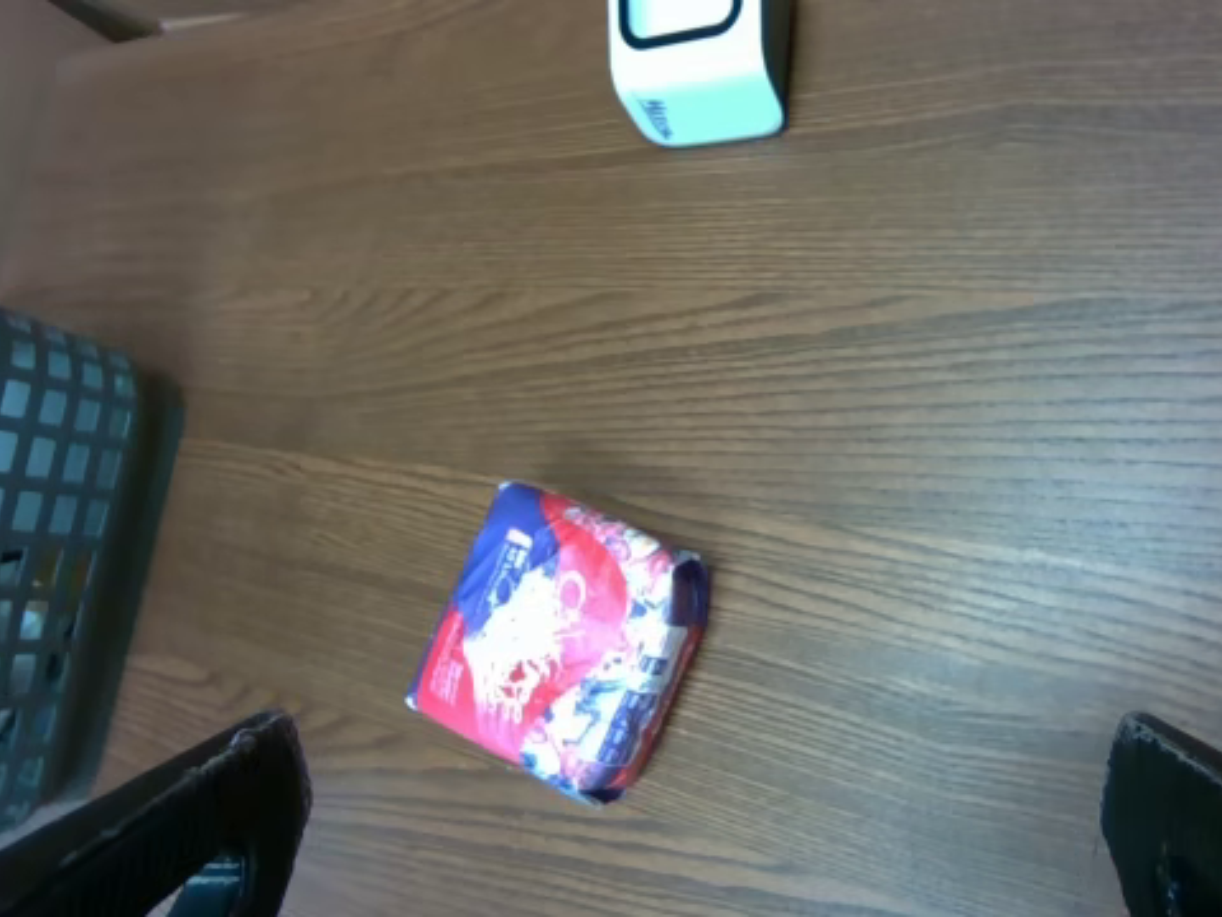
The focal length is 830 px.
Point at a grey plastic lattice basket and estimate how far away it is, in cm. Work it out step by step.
Position in the image: (36, 431)
Endpoints: (36, 324), (36, 803)
Size in pixels = 803 - 324 = 479 px
Physical size ≈ 32.7 cm
Distance from the camera = focal length · physical size / size in pixels = 830 · 32.7 / 479 = 56.7 cm
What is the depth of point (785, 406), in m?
0.437
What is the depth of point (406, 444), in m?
0.545
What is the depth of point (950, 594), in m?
0.383
